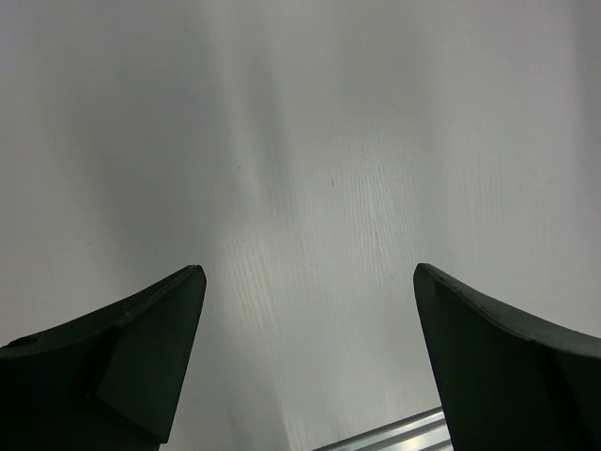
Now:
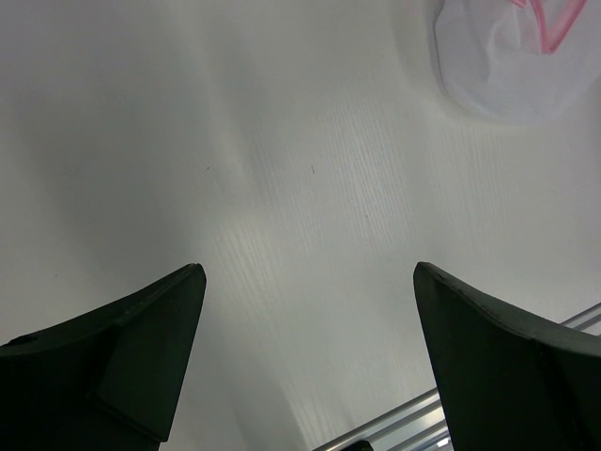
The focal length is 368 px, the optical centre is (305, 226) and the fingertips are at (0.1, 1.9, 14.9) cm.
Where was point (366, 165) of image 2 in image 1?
[381, 185]
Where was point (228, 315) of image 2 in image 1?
[238, 321]
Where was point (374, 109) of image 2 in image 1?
[394, 135]
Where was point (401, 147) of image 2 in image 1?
[415, 173]
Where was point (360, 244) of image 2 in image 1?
[368, 259]
